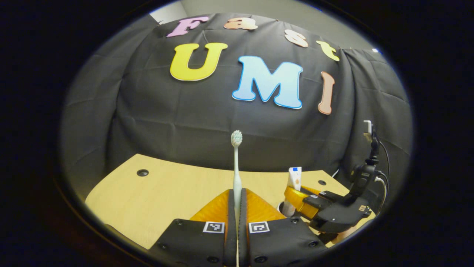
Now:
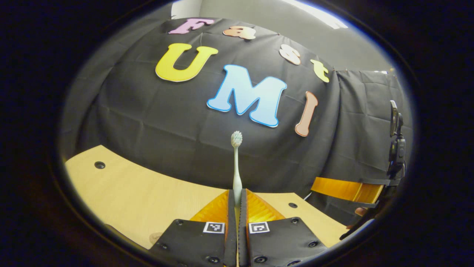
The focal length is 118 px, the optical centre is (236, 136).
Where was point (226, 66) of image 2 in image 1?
[240, 58]
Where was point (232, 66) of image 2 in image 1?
[246, 57]
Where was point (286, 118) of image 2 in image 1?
[308, 98]
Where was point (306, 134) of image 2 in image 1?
[329, 112]
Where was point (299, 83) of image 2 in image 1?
[312, 65]
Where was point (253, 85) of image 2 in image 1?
[271, 72]
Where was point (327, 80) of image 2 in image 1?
[337, 58]
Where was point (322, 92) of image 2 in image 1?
[336, 70]
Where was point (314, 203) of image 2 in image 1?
[342, 180]
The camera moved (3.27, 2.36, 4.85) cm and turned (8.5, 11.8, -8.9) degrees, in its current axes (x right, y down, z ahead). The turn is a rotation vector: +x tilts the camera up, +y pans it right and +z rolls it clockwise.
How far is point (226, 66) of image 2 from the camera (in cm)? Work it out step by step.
In image 1: (240, 58)
Lens distortion: too large to triangulate
Depth by eye ≈ 57.0 cm
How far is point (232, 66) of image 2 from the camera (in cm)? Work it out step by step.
In image 1: (246, 57)
Lens distortion: too large to triangulate
Depth by eye ≈ 57.5 cm
